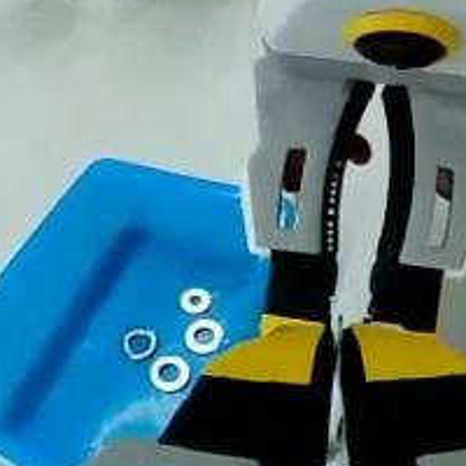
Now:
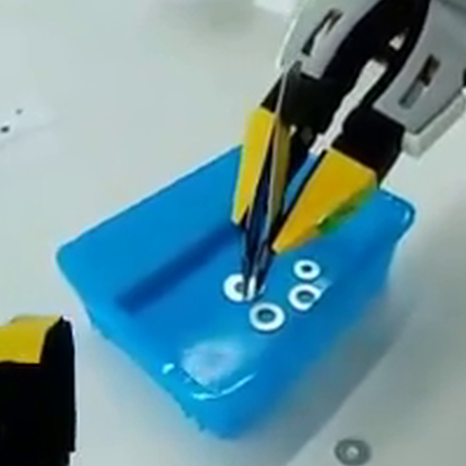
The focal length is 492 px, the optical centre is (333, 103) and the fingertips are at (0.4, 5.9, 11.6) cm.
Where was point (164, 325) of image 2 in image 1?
[62, 423]
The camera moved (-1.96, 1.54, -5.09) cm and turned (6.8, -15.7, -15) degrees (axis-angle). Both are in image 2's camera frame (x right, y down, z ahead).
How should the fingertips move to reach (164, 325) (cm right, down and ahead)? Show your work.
Match in image 1: (62, 423)
Lens distortion: too large to triangulate
Estimated depth ≈ 24.1 cm
Right of the camera ≈ -9.4 cm
Down from the camera ≈ 12.2 cm
From the fingertips = (right, down, depth) - fingertips = (-9.4, 12.2, 24.1) - (0.4, 5.9, 11.6) = (-9.8, 6.3, 12.5) cm
Between the fingers? no
